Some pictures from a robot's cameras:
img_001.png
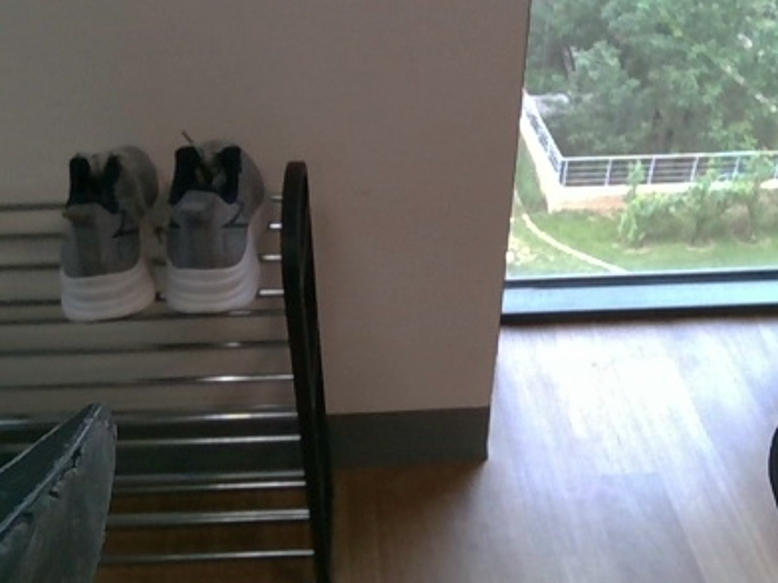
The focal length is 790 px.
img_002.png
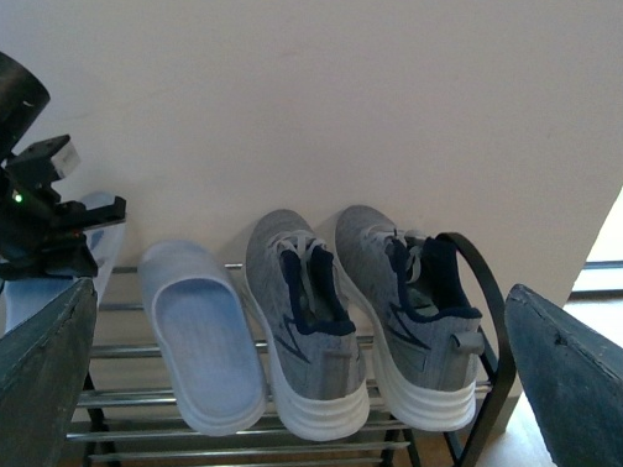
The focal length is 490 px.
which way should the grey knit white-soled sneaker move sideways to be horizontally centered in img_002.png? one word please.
left

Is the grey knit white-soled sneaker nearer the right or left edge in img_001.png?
left

